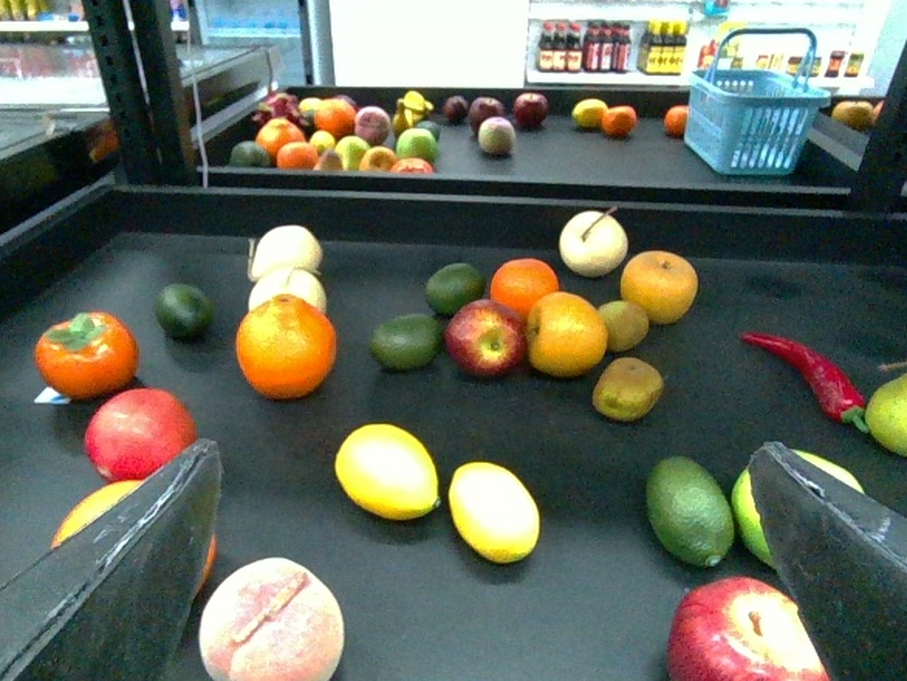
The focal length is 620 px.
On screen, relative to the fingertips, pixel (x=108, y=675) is lower.
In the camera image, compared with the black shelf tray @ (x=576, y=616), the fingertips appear higher.
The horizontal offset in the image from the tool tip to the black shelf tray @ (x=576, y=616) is 9.2 cm right.
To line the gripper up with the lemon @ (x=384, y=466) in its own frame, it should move 4.5 cm left and 26.9 cm down.
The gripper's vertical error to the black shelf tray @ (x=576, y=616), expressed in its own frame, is 31.4 cm down.
